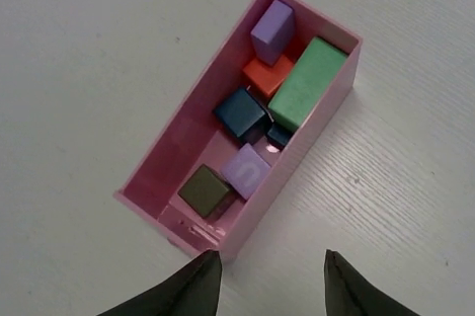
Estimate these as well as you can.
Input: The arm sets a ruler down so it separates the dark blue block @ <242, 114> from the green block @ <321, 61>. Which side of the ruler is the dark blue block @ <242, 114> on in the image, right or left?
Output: left
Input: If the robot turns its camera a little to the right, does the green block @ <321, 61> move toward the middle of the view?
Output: yes
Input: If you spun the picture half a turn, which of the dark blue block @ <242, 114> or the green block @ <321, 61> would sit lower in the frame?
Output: the green block
